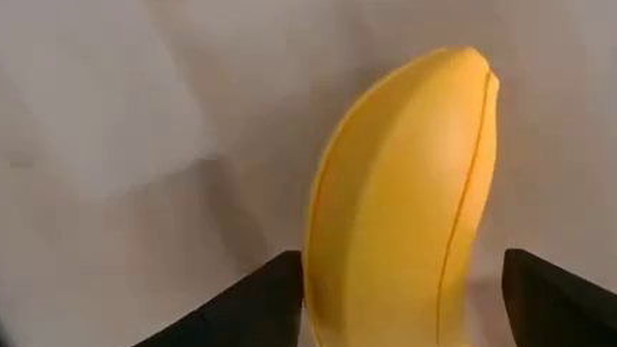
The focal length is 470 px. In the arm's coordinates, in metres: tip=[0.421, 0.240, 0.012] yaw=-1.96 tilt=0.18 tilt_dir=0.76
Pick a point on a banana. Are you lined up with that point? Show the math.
Banana: pixel (404, 173)
Spot straight below the gripper: (410, 267)
Offset right in the image ~ -0.001 m
Offset up in the image ~ 0.027 m
Image right, in the arm's axes = (cos(yaw), sin(yaw)) = (cos(-1.96), sin(-1.96)) = (-0.379, -0.925)
Image up, in the arm's axes = (-sin(yaw), cos(yaw)) = (0.925, -0.379)
Move = offset right * image right + offset up * image up = -0.001 * (-0.379, -0.925) + 0.027 * (0.925, -0.379) = (0.025, -0.009) m
Goal = tip + move = (0.421, 0.240) + (0.025, -0.009) = (0.446, 0.231) m
Length of the move = sqrt(0.025**2 + (-0.009)**2) = 0.027 m
Lined up (within 0.02 m)? 0.027 >= 0.02, so no
